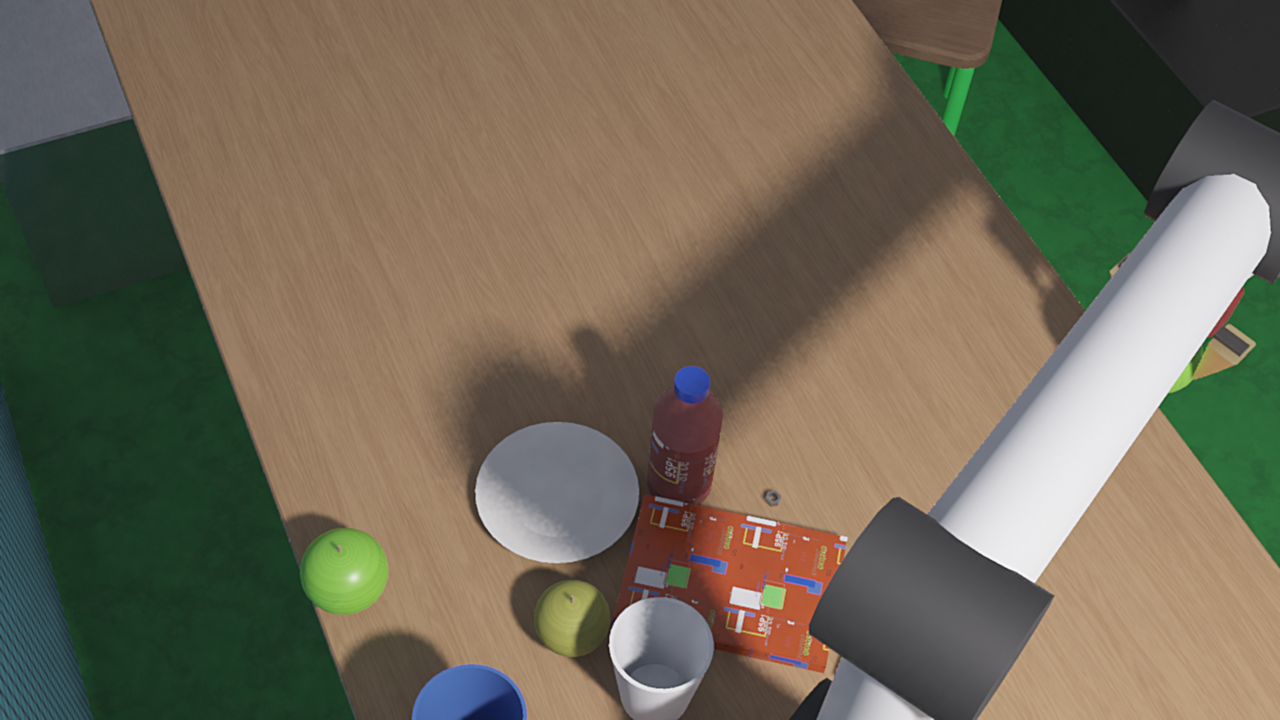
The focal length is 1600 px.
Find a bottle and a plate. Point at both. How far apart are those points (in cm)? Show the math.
Bottle: pixel (685, 439), depth ~ 137.6 cm
Plate: pixel (557, 492), depth ~ 147.1 cm
Offset across the image ~ 12.7 cm
Depth offset = 147.1 - 137.6 = 9.5 cm
Straight-line distance = sqrt(offset across the image**2 + depth offset**2) = sqrt(12.7**2 + 9.5**2) = 15.9 cm
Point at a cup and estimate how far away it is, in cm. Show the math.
Location: (659, 657)
Edge pixels: (612, 658), (711, 658)
Size in pixels = 711 - 612 = 99 px
Real size ~ 8.4 cm
Depth = focal length * real size / size in pixels = 1600 * 8.4 / 99 = 135.8 cm
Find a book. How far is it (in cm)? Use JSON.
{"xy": [735, 577], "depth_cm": 141.6}
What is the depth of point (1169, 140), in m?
2.805
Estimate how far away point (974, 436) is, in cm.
153.4
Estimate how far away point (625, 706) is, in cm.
134.2
